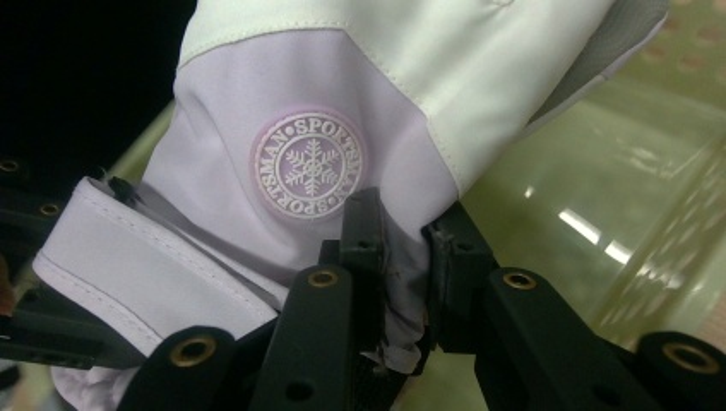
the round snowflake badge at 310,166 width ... 2.7 cm
